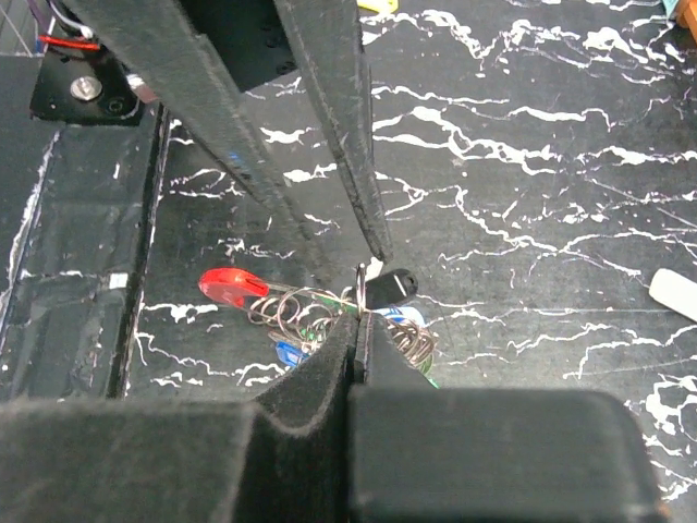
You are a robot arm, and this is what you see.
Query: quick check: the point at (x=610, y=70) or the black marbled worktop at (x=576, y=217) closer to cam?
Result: black marbled worktop at (x=576, y=217)
